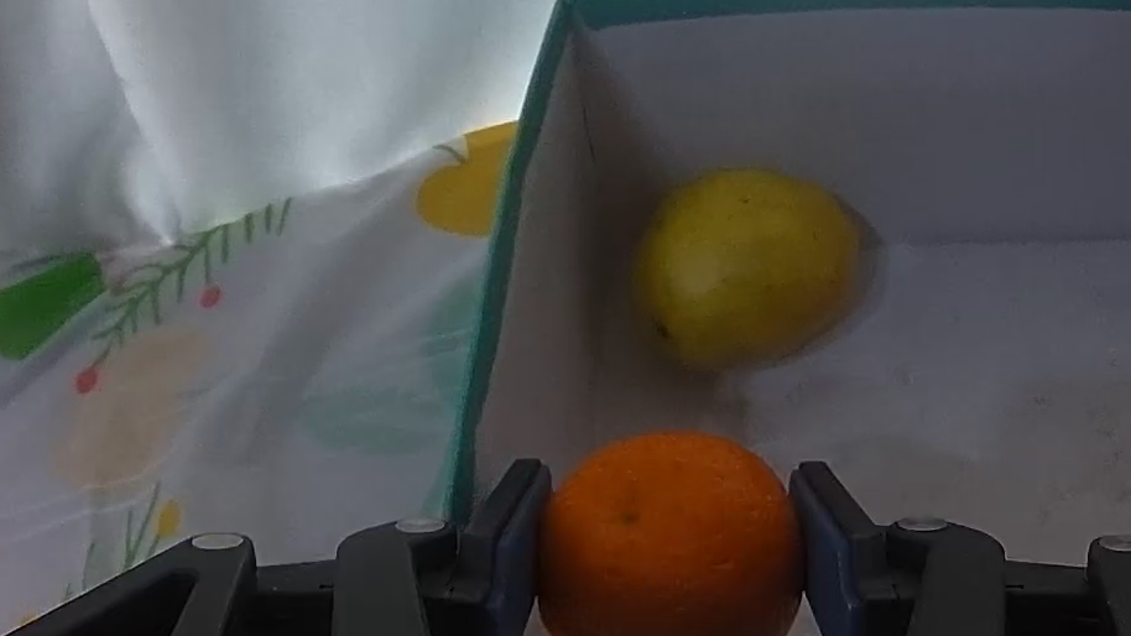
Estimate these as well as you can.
In the comparison between the yellow fruit seen at (748, 255) and the small orange fruit seen at (672, 535), the closer to the camera is the small orange fruit.
The physical width of the yellow fruit seen at (748, 255) comes out to 62 millimetres.
